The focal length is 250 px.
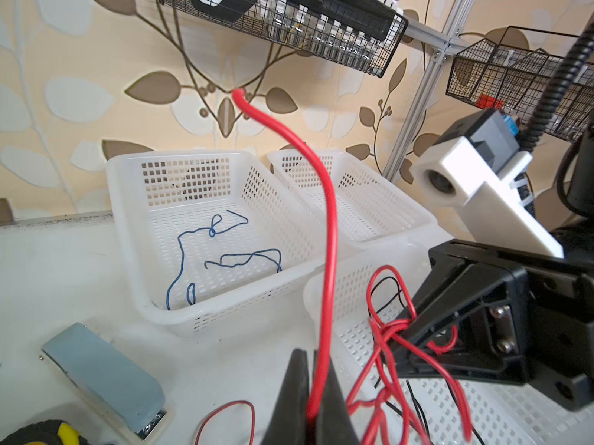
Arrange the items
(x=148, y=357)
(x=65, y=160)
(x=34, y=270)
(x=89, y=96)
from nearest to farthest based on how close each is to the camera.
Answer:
(x=148, y=357) < (x=34, y=270) < (x=89, y=96) < (x=65, y=160)

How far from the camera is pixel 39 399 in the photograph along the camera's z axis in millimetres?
271

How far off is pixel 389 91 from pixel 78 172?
2.429 ft

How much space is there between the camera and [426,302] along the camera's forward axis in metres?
0.151

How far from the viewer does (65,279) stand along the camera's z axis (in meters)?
0.377

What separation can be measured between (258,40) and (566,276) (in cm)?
54.1

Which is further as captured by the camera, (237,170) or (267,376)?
(237,170)

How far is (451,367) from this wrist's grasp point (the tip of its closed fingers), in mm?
101

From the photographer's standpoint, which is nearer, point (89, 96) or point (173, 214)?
point (89, 96)

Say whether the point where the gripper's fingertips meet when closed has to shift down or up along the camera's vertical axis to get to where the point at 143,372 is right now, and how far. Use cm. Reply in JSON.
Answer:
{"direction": "down", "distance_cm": 8.5}

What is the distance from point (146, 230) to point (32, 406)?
9.72 inches

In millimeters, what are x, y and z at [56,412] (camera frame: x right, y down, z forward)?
(-241, 179, 265)

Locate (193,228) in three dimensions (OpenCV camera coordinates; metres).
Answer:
(-0.200, 0.012, 0.497)

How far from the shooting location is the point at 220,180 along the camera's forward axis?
570 mm

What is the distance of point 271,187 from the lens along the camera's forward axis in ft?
1.641

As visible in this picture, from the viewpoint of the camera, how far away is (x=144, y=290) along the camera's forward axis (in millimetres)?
269

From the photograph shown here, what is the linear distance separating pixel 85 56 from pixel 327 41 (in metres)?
0.358

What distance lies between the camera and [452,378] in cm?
13.6

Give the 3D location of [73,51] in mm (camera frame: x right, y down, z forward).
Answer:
(-319, -229, 376)

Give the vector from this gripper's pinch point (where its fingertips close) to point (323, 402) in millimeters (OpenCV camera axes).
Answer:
(3, -5, -27)

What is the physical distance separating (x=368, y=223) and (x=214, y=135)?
1.346ft

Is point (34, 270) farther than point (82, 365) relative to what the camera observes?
Yes

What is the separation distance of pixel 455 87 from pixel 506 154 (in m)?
0.638

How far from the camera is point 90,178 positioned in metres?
0.475

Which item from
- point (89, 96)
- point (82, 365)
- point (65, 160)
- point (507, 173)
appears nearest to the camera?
point (507, 173)

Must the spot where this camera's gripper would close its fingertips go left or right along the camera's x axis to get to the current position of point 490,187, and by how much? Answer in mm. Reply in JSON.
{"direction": "right", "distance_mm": 102}

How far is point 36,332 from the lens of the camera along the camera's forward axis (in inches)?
12.54
